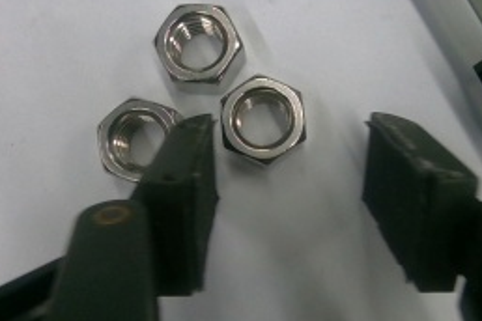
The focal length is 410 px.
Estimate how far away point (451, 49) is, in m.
0.112
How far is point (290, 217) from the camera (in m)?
0.109
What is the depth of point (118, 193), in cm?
11.0
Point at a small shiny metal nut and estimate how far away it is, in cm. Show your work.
Location: (139, 112)
Endpoints: (106, 170), (153, 102)
Apparent span = √((153 − 106)² + (170 − 102)²) = 83 px
True span ≈ 2.1 cm
Depth = focal length × true span ÷ apparent span = 410 × 2.1 ÷ 83 = 10.4 cm
